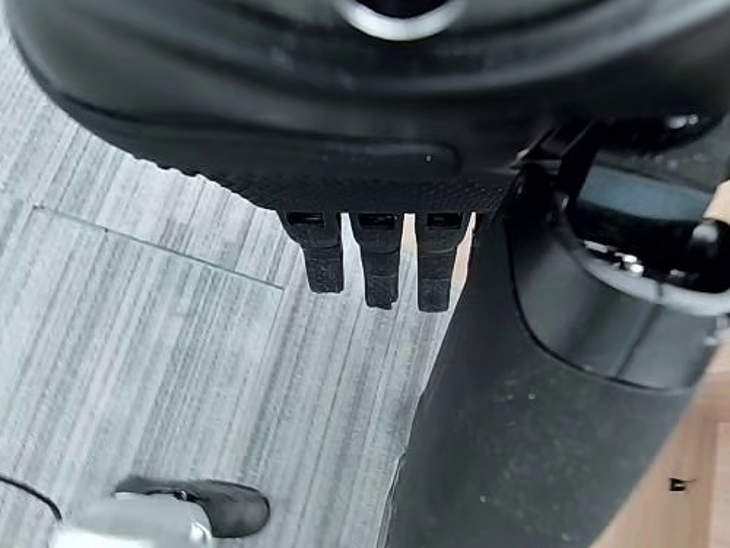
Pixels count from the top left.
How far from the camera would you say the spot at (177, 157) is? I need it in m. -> Approx. 0.071 metres.
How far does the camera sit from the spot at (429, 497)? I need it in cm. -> Approx. 7.1 centimetres.
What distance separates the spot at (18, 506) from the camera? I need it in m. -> Approx. 0.538 metres.
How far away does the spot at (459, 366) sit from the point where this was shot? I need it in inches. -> Approx. 2.6 inches.
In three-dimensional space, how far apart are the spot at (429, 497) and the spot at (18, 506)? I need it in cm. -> Approx. 65.0 centimetres.
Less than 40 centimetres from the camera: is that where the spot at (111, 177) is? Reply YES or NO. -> NO.
